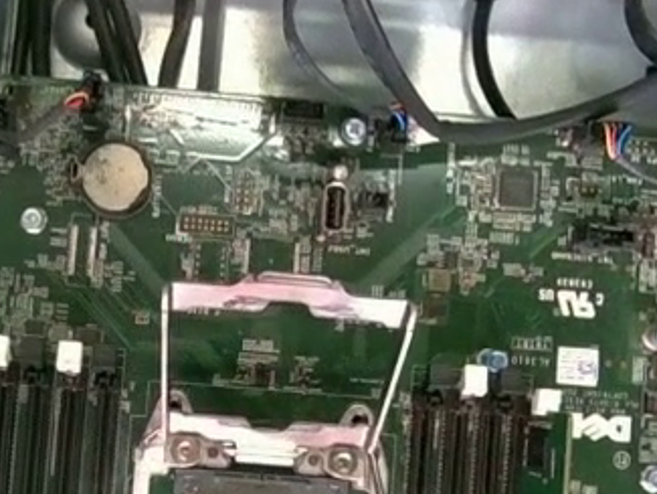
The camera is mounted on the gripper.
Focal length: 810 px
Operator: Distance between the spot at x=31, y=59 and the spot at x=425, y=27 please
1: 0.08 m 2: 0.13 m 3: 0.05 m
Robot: 2
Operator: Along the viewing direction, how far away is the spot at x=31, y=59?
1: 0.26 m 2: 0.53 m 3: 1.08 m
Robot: 1
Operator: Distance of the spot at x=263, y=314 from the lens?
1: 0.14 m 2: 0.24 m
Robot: 2
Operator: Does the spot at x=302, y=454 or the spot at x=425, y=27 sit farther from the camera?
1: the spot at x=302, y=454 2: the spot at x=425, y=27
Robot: 2
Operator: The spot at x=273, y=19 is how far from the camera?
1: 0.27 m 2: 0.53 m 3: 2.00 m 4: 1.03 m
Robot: 1
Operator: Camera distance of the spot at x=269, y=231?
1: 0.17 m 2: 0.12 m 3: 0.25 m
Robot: 3
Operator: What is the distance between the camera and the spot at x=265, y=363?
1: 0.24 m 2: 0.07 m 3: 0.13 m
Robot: 1
